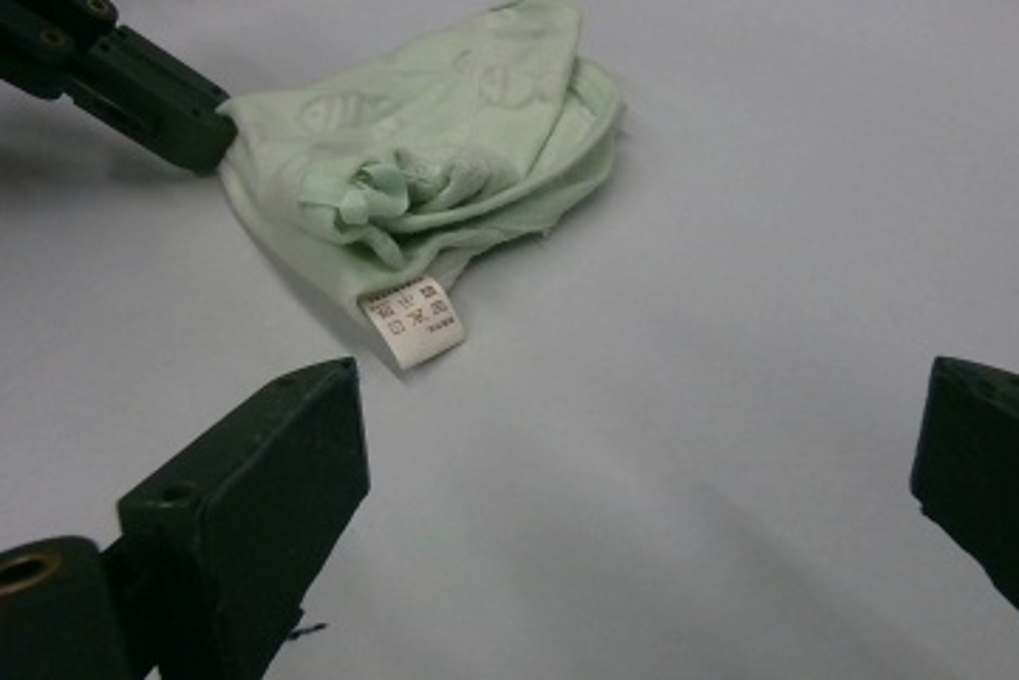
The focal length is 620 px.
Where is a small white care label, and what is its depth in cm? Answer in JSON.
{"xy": [411, 315], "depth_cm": 15.8}
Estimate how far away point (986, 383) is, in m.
0.079
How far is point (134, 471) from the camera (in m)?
0.136
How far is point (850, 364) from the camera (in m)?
0.159
